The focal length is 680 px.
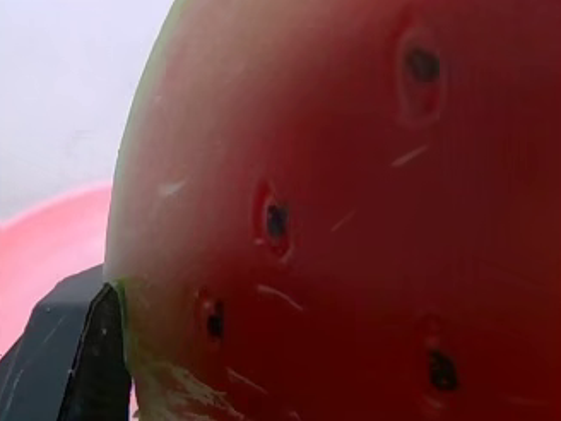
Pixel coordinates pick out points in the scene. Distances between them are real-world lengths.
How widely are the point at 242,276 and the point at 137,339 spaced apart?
0.082 ft

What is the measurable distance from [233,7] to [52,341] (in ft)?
0.14

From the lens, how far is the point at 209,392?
0.08 metres

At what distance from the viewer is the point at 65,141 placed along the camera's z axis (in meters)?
0.29

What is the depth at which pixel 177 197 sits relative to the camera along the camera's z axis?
0.08 meters

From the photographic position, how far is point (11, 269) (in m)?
0.22

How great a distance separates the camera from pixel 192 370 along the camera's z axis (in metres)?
0.08

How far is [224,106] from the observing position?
0.240 feet

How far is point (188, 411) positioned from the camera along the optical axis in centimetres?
8.3

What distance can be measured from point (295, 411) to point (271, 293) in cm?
1.2

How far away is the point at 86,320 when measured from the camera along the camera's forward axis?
0.08 metres

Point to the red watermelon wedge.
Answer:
(392, 288)

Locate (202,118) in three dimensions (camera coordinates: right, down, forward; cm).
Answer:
(-0.9, -1.0, 7.6)

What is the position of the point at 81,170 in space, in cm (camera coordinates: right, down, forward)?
(-8.3, -1.7, 27.4)
